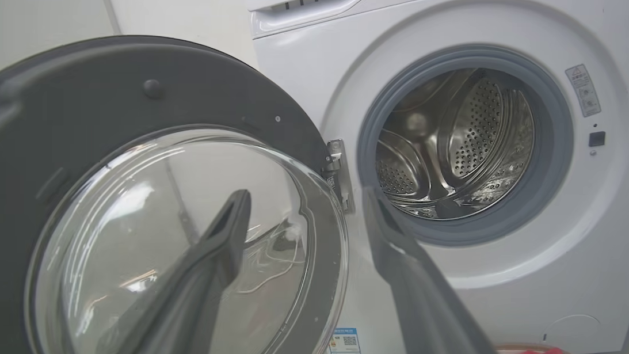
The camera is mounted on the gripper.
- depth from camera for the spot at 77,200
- 211mm
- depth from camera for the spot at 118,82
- 229mm
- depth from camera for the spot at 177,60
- 263mm
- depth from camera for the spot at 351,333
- 608mm
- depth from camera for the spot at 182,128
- 265mm
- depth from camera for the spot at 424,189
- 871mm
